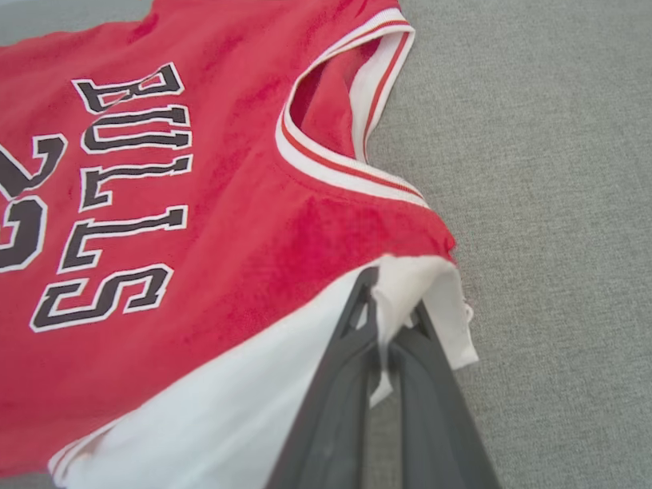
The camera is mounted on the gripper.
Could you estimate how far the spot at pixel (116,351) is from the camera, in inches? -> 7.7 inches
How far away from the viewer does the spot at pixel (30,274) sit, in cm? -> 22.2 centimeters
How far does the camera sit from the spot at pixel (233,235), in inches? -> 8.0 inches
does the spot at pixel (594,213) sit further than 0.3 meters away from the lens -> no
